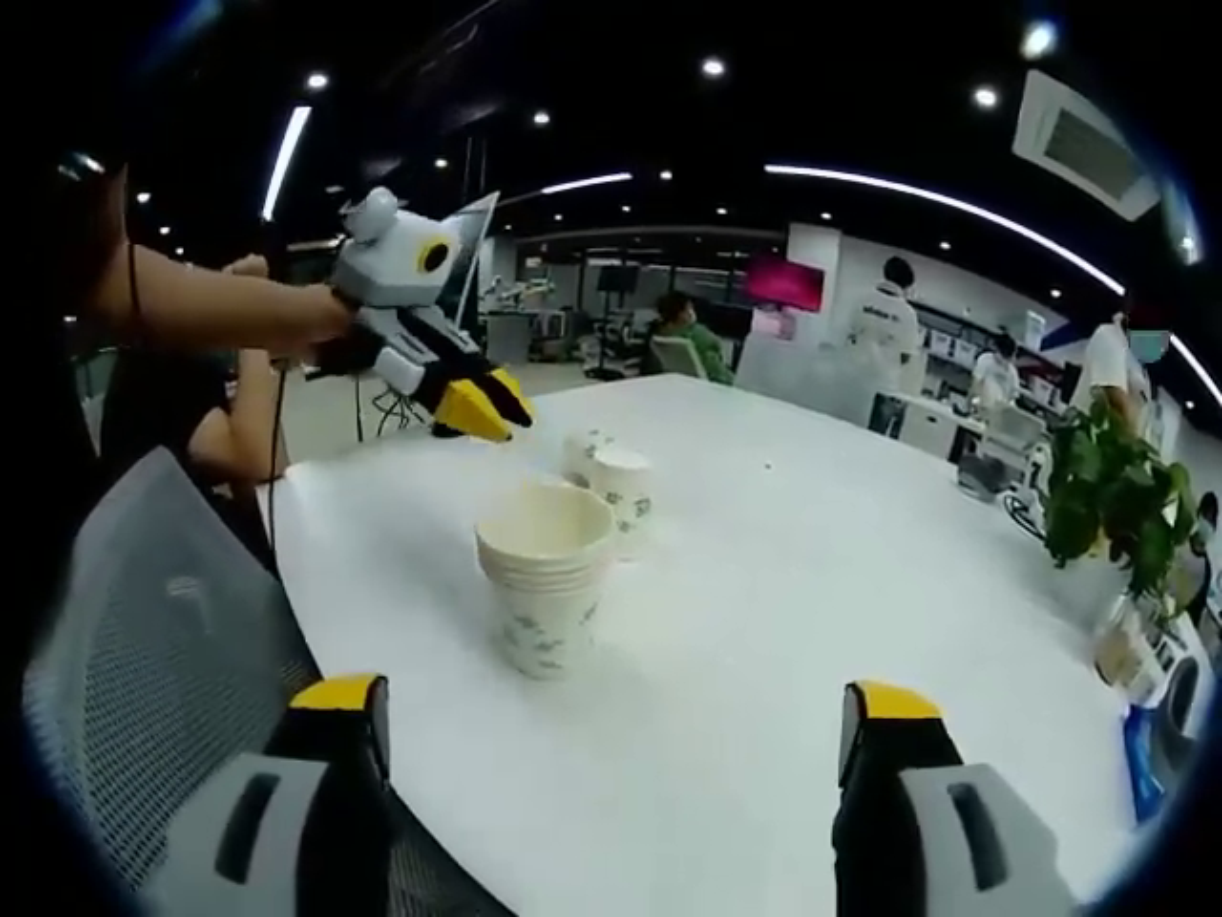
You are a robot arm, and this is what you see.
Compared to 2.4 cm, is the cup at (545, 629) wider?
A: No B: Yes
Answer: B
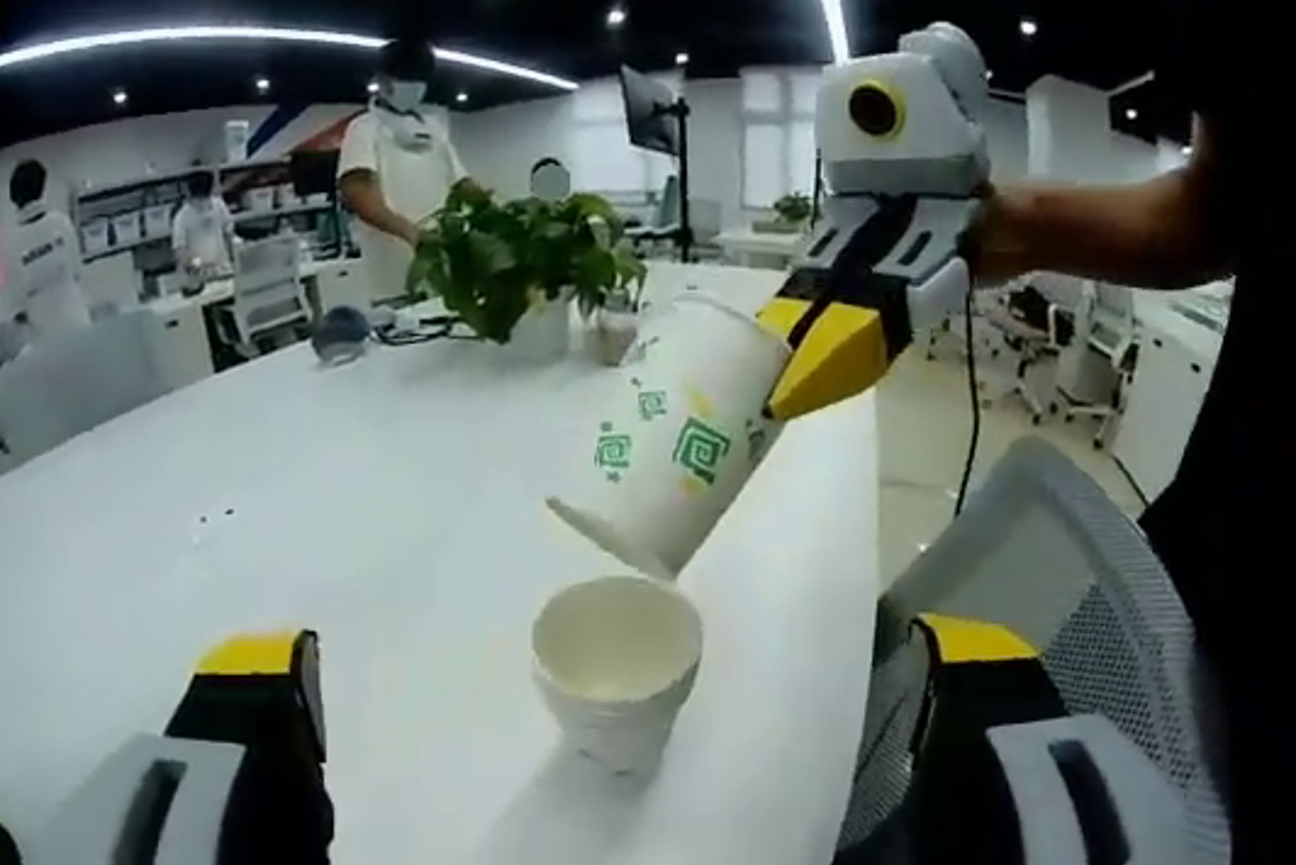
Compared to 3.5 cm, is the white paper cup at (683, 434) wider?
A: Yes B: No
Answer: A
